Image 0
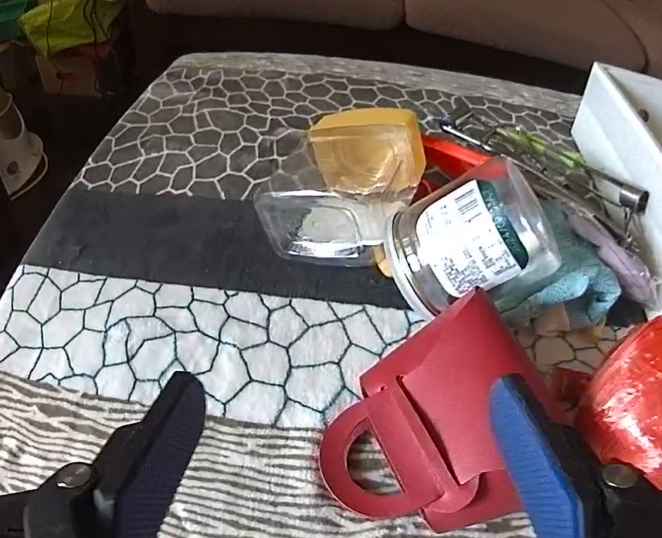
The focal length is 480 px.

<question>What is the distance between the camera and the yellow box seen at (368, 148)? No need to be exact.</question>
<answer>0.32 m</answer>
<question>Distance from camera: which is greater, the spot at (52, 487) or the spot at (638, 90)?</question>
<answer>The spot at (638, 90)</answer>
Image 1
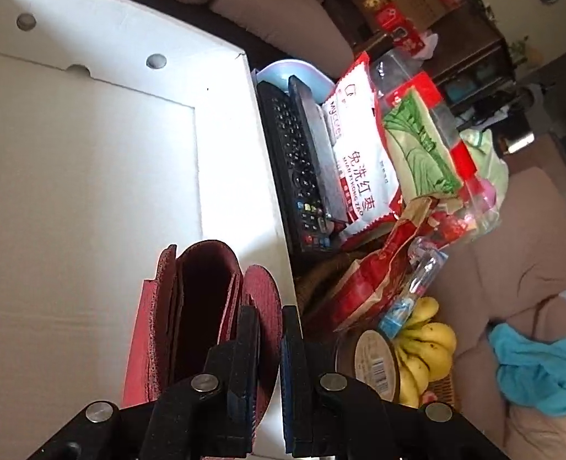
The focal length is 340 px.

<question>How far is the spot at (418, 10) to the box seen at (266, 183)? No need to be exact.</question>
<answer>1.91 m</answer>
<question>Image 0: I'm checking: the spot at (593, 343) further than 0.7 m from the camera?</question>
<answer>No</answer>
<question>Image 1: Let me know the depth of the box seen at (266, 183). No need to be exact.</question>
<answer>0.26 m</answer>
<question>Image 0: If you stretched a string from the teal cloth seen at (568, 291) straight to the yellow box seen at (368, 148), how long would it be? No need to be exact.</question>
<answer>0.17 m</answer>
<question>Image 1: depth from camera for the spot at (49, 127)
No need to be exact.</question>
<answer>0.24 m</answer>
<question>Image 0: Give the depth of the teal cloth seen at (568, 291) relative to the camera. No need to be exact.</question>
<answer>0.27 m</answer>
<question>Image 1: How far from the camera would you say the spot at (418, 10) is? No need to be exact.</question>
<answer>1.52 m</answer>
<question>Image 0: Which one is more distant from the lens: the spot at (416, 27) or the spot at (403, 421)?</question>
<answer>The spot at (416, 27)</answer>
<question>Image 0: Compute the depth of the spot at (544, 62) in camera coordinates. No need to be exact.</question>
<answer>0.94 m</answer>
